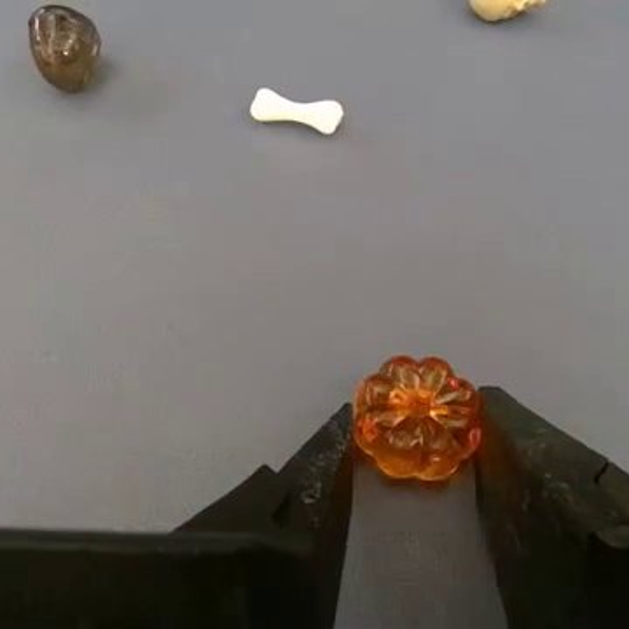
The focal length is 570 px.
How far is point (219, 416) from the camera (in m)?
0.095
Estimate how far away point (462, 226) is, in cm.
11.5
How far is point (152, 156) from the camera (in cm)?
12.5
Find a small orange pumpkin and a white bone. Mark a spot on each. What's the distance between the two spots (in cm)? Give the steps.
Small orange pumpkin: at (414, 420), depth ≈ 9.1 cm
White bone: at (297, 114), depth ≈ 12.9 cm
Offset across the image ≈ 6.7 cm
Depth offset = 12.9 - 9.1 = 3.8 cm
Distance = √(offset across the image² + depth offset²) = √(6.7² + 3.8²) = 7.7 cm
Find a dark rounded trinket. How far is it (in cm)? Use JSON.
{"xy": [63, 46], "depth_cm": 13.0}
